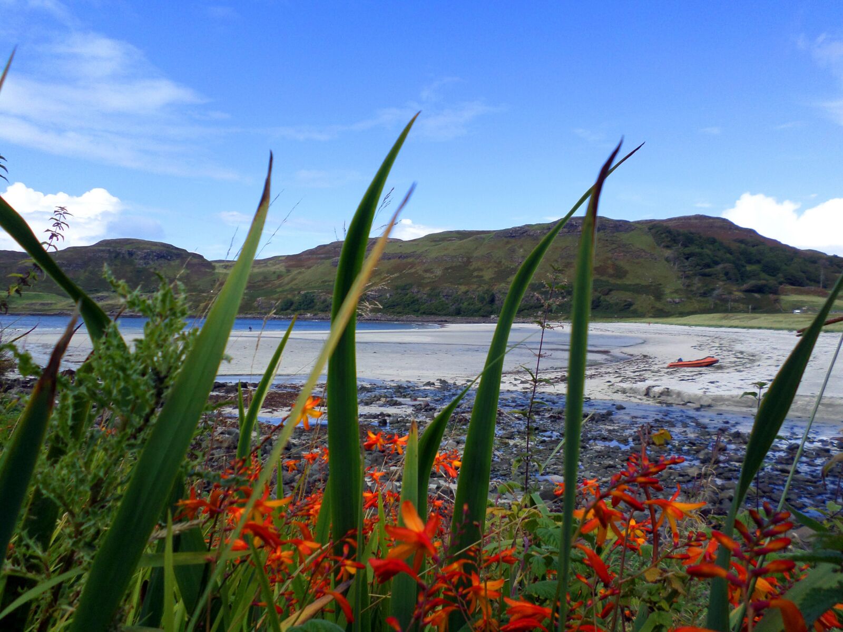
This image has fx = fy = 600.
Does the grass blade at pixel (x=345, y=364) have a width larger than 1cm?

Yes.

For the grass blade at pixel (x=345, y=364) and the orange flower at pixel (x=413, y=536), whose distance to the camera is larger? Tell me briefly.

Looks like the grass blade.

